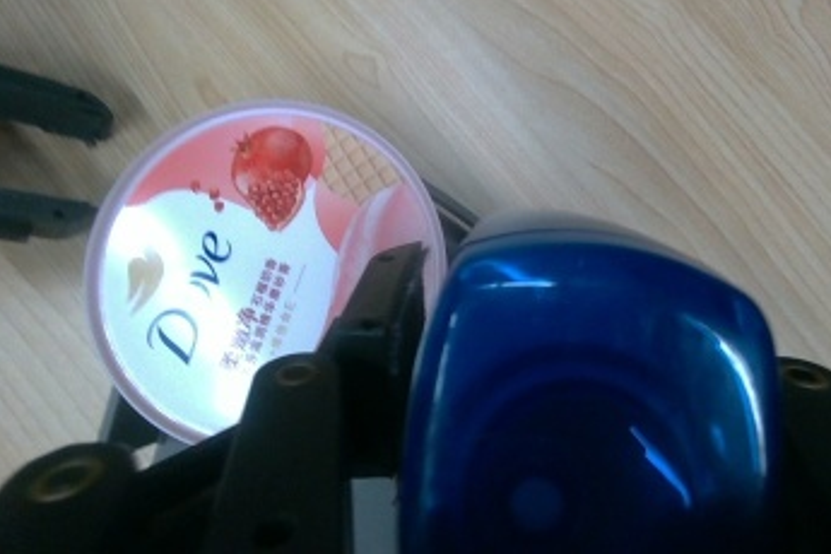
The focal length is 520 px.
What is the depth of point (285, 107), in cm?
14.6
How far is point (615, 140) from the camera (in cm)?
22.2
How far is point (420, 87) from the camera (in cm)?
22.1
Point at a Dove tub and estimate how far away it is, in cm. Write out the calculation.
Pixel: (263, 266)
Edges: (98, 341), (400, 157)
Apparent size = √((400 − 98)² + (341 − 157)²) = 354 px
Physical size ≈ 9.3 cm
Depth = focal length × physical size ÷ apparent size = 520 × 9.3 ÷ 354 = 13.7 cm
